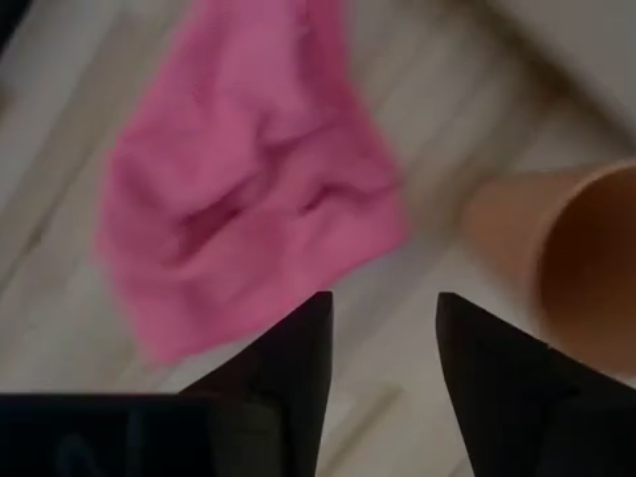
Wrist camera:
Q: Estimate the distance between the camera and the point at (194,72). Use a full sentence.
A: The range from the camera to the point at (194,72) is 9.2 in.
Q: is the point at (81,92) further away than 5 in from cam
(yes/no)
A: Yes
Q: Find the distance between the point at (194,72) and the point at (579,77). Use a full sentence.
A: The actual distance between the point at (194,72) and the point at (579,77) is close to 8.0 in.
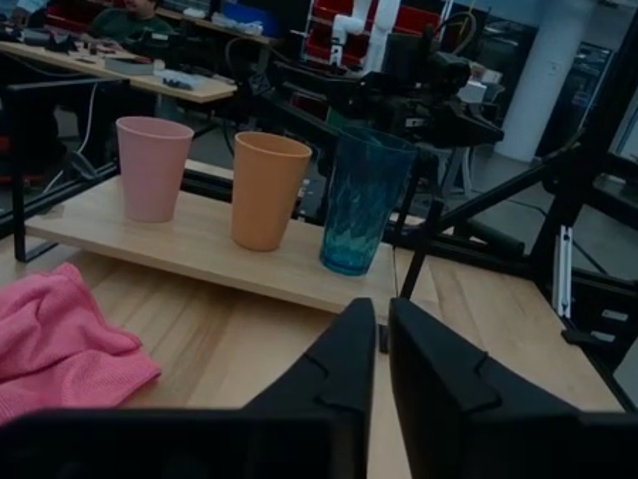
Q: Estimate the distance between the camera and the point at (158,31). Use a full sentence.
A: The range from the camera to the point at (158,31) is 91.2 in.
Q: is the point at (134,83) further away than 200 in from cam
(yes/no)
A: No
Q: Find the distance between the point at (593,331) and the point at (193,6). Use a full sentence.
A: The actual distance between the point at (593,331) and the point at (193,6) is close to 148.9 in.
